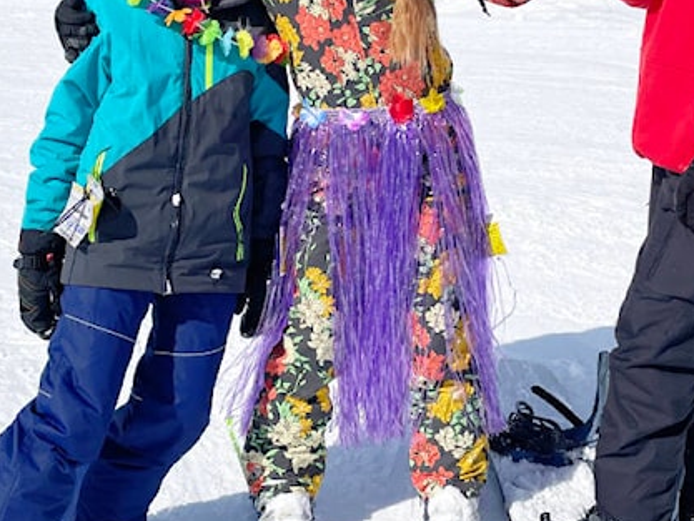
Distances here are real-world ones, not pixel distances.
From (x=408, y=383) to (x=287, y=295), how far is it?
350 millimetres

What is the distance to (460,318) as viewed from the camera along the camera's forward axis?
241 centimetres

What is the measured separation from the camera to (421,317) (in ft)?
7.84

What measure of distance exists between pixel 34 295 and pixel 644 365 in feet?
4.05

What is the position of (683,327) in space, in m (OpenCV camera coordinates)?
(0.68, 0.13, 2.14)

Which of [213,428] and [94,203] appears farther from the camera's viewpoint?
[213,428]

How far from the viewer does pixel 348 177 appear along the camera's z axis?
2280mm

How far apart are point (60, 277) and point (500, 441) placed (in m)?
1.30

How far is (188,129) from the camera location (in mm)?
2072

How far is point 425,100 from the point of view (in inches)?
90.4

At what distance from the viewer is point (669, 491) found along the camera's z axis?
227 centimetres

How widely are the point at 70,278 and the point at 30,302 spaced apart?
100 millimetres

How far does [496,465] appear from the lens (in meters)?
2.79

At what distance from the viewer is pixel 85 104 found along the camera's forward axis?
207 cm

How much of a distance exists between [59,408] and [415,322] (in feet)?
2.60

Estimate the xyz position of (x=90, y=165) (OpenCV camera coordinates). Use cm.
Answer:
(-49, -18, 206)

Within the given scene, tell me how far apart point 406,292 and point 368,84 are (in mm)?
472

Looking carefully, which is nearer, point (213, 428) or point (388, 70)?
point (388, 70)

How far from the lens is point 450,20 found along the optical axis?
1132cm

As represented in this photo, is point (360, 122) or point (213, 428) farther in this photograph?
point (213, 428)

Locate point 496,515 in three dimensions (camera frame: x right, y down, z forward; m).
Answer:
(0.37, 0.62, 2.64)
